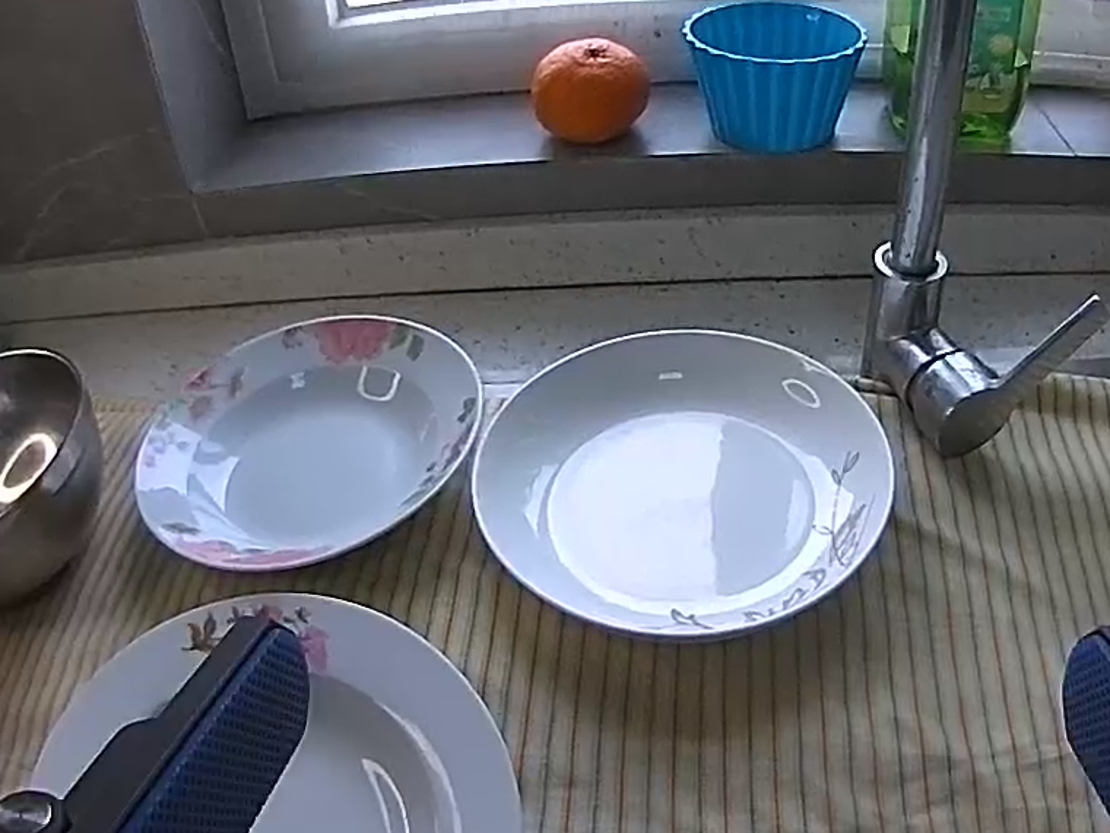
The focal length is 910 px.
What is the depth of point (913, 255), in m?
0.410
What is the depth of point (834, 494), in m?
0.393
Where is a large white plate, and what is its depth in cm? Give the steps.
Location: (674, 481)
Edge pixels: (472, 484), (893, 484)
Span in pixels = 893 − 472 = 421 px
Real span ≈ 18.0 cm
Depth = focal length × real span ÷ span in pixels = 910 × 18.0 ÷ 421 = 38.9 cm
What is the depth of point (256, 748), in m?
0.094
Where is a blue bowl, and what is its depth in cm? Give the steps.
Location: (770, 65)
Edge pixels: (694, 71), (850, 82)
Span in pixels = √((850 − 694)² + (82 − 71)²) = 156 px
Real span ≈ 9.2 cm
Depth = focal length × real span ÷ span in pixels = 910 × 9.2 ÷ 156 = 53.7 cm
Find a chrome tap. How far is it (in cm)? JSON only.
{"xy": [950, 388], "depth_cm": 39.8}
